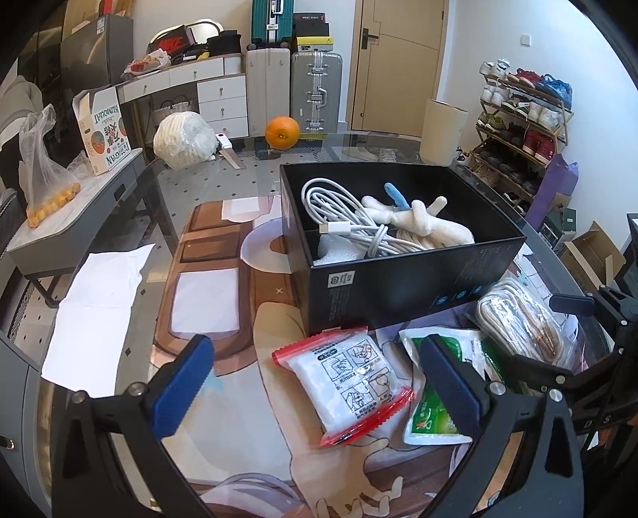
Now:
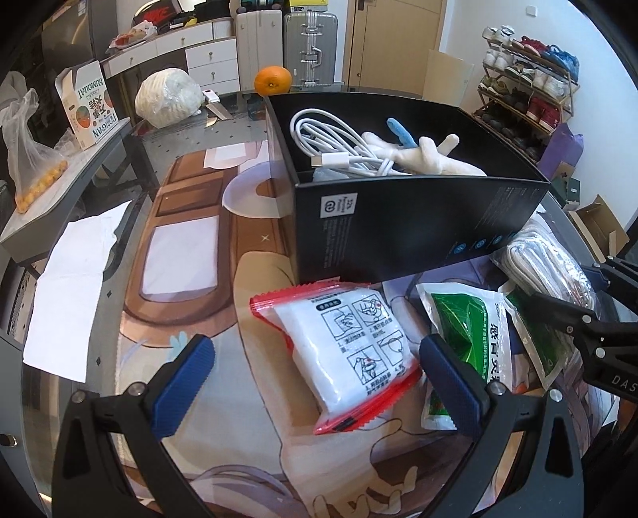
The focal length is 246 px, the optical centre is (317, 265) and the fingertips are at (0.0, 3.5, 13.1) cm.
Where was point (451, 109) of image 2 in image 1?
[442, 170]
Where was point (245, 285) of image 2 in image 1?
[263, 330]
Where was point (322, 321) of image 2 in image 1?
[322, 368]
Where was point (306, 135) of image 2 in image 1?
[314, 203]
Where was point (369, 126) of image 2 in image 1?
[369, 188]
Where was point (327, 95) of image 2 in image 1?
[333, 165]
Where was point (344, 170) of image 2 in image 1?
[347, 236]
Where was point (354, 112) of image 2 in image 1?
[356, 177]
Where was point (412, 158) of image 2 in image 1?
[404, 219]
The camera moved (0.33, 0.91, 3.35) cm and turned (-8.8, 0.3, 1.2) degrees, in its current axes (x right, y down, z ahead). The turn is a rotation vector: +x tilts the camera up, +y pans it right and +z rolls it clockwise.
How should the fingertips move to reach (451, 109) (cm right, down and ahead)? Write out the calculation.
In image 1: (442, 170)
Lens distortion: too large to triangulate
Depth by eye ≈ 16.7 cm
Right of the camera ≈ 12.3 cm
Down from the camera ≈ -14.3 cm
Offset = (right, down, depth) − fingertips = (12.3, -14.3, 16.7) − (0.0, 3.5, 13.1) = (12.3, -17.8, 3.6) cm
Between the fingers? no
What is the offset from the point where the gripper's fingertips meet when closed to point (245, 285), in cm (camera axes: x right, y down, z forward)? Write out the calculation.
In image 1: (263, 330)
Lens distortion: small
With the camera's turn undone = (263, 330) rotated by (8.8, -0.3, -1.2) degrees = (264, 292)
Parallax in x = 264 − 245 = 19 px
Pixels from centre = 264 − 317 = -53 px
Depth = (focal length × move right − pixels from centre × move ahead) / parallax = (246 × 0.33 − (-53) × 3.35) / 19 = (81.18 − (-177.55)) / 19 = 258.73 / 19 = 13.6 cm
Right of the camera ≈ -4.1 cm
Down from the camera ≈ 1.2 cm
Offset = (right, down, depth) − fingertips = (-4.1, 1.2, 13.6) − (0.0, 3.5, 13.1) = (-4.1, -2.3, 0.5) cm
Between the fingers? no
